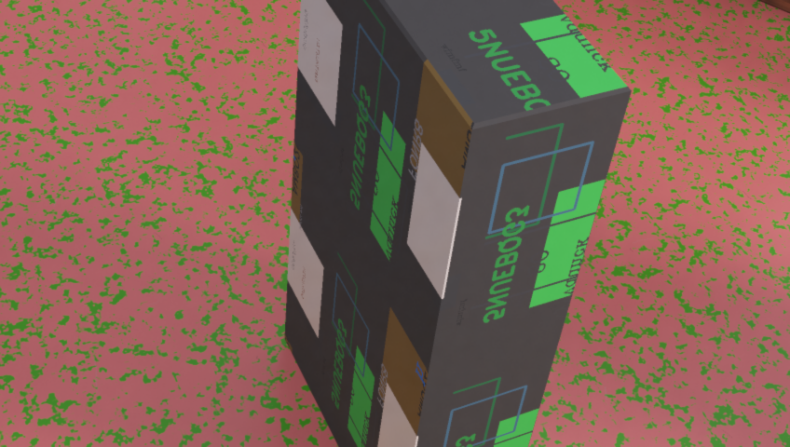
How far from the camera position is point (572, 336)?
1.489 ft

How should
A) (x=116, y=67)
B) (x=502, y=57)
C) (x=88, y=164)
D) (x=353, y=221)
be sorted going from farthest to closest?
(x=116, y=67)
(x=88, y=164)
(x=353, y=221)
(x=502, y=57)

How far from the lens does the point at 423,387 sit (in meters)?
0.326

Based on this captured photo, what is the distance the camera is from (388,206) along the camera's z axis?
0.317m

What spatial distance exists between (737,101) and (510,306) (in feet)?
0.920

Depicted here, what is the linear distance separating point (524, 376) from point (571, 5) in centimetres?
29.5

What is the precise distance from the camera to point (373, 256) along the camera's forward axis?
1.103 ft

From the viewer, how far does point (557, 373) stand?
1.448ft

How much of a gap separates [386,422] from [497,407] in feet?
0.110

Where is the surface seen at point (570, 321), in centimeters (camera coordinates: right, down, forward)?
(6.3, 3.5, 45.9)

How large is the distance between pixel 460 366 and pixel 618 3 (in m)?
0.322

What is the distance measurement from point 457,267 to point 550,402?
0.152 m

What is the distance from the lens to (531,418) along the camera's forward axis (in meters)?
0.360

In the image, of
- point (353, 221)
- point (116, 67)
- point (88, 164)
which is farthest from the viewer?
point (116, 67)

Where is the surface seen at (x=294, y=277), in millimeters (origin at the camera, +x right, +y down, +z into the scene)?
(-32, 17, 410)

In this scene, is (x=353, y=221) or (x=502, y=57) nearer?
(x=502, y=57)

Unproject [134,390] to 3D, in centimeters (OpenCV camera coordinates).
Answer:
(-8.6, 5.5, 42.0)

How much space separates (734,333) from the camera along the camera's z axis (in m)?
0.462

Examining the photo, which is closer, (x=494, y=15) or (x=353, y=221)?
(x=494, y=15)

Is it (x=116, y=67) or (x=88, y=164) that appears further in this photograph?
(x=116, y=67)

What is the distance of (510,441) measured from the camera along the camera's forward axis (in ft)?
1.195

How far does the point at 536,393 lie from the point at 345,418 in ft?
0.237

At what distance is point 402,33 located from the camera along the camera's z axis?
28.2 centimetres
